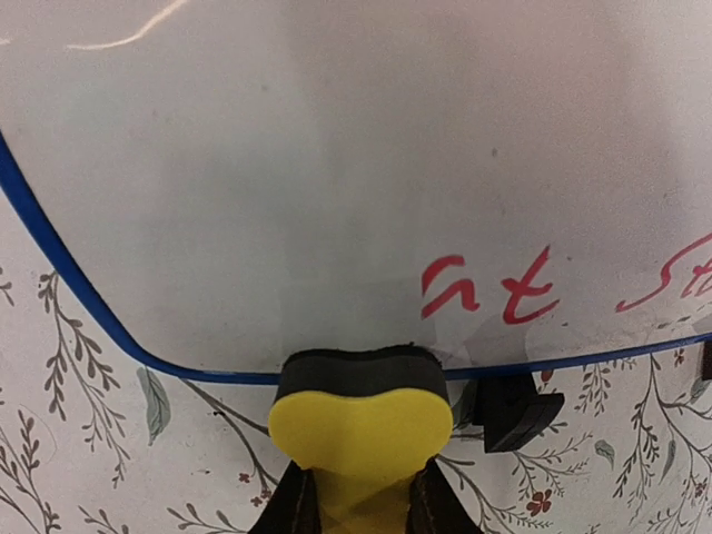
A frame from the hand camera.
Operator: Tell me the distance from the camera to the point at column 259, row 144. (in cm)
Robot: 4.4
Operator: Can you tell if the yellow sponge at column 358, row 417 is more than 10 centimetres away from the camera? (yes/no)
Robot: no
Operator: How far away does the point at column 114, row 475 sit from the point where this was shot? (in cm)
Robot: 10.1
